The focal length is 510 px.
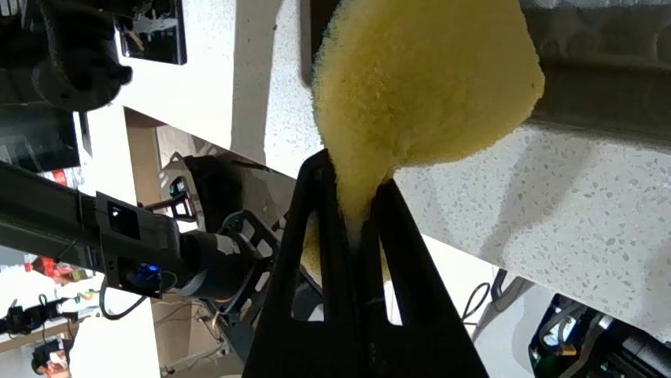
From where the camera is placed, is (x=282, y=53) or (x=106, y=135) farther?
(x=106, y=135)

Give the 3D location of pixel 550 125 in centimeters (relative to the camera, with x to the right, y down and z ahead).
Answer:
(12.6, -3.8, 31.0)

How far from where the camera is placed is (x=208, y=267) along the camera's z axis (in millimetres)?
624

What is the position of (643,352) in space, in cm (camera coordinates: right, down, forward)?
(54.1, 28.9, 93.7)

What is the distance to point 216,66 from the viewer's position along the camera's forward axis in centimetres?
65.6

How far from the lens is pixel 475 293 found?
118.9 centimetres

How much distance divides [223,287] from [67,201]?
0.789 ft

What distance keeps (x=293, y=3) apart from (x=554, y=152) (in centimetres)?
29.9

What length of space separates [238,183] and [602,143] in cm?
237.8

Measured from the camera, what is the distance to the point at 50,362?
4479 mm

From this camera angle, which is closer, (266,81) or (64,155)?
(266,81)

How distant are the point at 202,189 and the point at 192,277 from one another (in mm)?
1936

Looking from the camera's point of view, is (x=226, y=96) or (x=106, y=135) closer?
(x=226, y=96)

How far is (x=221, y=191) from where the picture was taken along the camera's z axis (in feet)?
8.355

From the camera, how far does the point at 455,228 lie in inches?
15.00

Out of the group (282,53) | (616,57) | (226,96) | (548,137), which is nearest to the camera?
(548,137)

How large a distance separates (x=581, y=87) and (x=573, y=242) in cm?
16.3

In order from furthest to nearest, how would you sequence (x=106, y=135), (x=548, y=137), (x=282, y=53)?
(x=106, y=135), (x=282, y=53), (x=548, y=137)

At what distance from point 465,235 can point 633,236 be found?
11.4cm

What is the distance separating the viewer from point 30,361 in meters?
4.584

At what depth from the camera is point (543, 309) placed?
1064 mm

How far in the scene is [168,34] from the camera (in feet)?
2.464

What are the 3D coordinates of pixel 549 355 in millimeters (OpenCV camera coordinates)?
(434, 339, 1070)
